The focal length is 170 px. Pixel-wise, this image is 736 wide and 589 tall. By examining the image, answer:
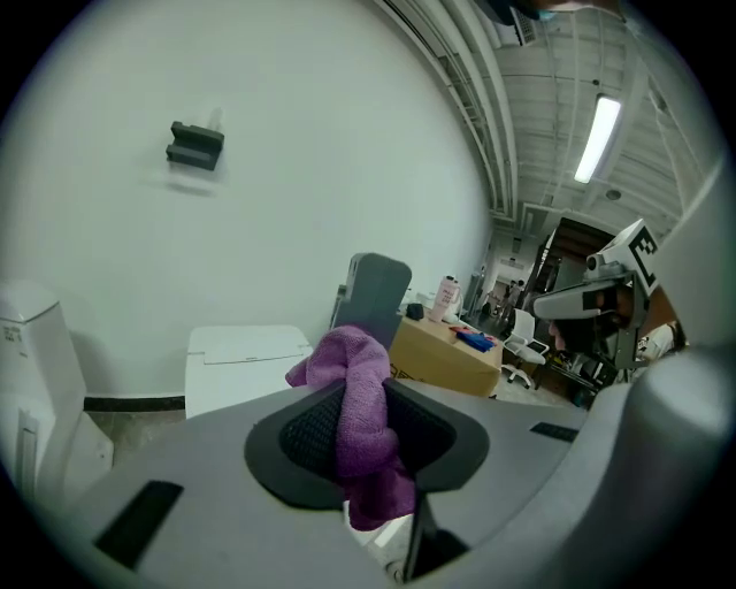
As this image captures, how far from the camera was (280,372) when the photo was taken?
43.6 cm

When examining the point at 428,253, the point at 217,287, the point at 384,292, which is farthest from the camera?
the point at 428,253

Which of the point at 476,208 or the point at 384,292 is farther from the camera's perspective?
the point at 476,208

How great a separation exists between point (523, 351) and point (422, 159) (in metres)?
2.301

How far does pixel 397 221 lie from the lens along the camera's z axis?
1061mm

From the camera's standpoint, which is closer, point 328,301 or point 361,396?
point 361,396

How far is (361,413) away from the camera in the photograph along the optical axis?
86 mm

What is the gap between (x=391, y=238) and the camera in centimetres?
108.0

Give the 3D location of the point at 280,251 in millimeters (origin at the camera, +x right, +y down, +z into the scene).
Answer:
(-344, -180, 651)

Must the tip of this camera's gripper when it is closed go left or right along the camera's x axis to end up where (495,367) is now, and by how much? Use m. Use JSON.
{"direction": "right", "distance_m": 0.425}

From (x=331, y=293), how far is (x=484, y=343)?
772 mm

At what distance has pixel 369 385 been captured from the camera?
94 millimetres

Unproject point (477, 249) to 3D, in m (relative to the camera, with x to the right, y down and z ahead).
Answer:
(1.994, -0.831, 2.714)

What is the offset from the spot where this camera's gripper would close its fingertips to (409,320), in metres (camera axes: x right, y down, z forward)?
(0.197, 0.059, 0.668)

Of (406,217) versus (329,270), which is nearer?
(329,270)

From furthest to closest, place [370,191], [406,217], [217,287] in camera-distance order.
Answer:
[406,217] > [370,191] > [217,287]

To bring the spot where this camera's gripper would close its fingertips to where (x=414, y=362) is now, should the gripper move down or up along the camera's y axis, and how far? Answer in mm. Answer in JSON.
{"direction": "down", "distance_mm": 219}

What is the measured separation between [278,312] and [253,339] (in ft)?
0.768

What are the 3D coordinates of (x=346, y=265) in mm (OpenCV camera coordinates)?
(-98, -163, 911)

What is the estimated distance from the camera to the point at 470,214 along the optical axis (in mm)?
1976

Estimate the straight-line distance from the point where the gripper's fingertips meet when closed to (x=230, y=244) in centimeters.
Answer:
67.3

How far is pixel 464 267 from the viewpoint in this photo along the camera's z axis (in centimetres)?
239.7

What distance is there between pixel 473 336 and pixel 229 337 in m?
0.954

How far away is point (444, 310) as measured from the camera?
92.3cm

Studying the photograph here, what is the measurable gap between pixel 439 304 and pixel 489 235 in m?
3.374

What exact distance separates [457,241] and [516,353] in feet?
5.133

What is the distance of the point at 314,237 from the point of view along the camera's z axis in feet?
2.412
